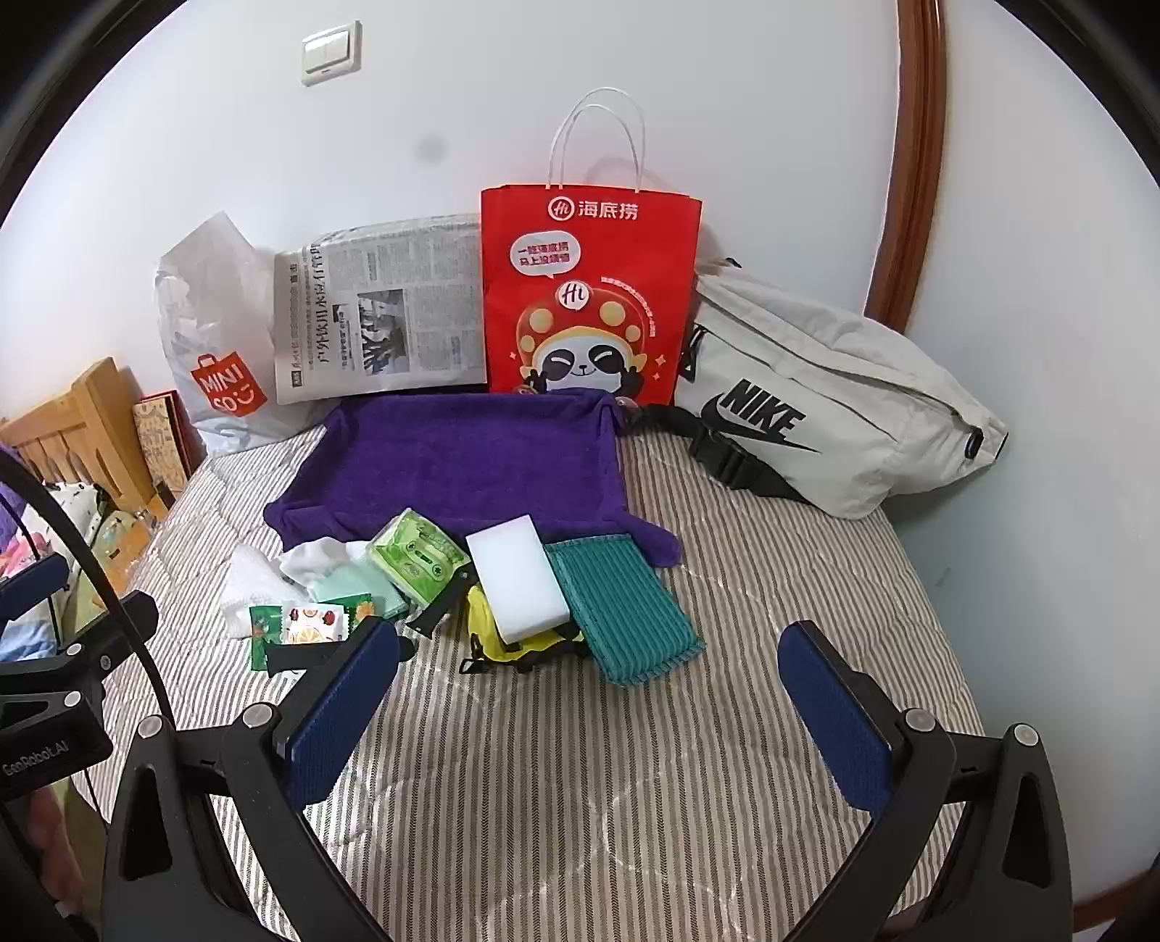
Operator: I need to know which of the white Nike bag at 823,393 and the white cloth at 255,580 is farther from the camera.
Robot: the white Nike bag
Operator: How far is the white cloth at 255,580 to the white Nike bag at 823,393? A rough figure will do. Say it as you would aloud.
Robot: five hundred fifty-six millimetres
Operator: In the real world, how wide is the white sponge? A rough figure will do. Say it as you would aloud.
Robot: fifty millimetres
